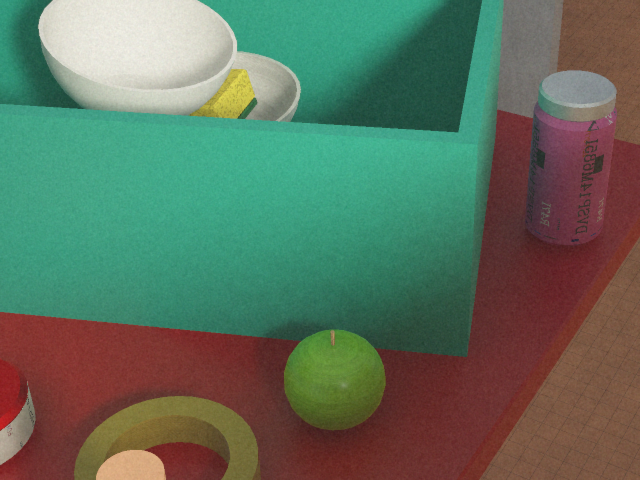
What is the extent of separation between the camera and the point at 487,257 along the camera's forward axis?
2.850ft

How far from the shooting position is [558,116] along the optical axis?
811 millimetres

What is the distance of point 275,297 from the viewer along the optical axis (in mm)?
779

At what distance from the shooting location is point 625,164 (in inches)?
38.12

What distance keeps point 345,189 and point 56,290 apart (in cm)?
23.9

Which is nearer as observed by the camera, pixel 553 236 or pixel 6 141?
pixel 6 141

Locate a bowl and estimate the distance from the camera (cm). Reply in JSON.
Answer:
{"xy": [137, 53], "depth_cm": 89.3}

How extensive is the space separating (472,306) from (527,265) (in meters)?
0.082

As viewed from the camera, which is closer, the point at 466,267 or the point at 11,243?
the point at 466,267

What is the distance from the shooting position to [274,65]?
3.118ft

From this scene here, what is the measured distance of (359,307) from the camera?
769mm

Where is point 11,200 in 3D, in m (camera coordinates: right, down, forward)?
(-0.211, -0.027, 0.773)

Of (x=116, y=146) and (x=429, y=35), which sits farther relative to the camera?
(x=429, y=35)

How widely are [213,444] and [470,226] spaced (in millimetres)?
212

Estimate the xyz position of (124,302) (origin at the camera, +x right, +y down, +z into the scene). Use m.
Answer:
(-0.140, 0.045, 0.808)

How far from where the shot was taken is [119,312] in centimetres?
81.5

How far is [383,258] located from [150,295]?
0.174m

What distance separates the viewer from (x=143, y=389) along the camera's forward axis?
2.504ft
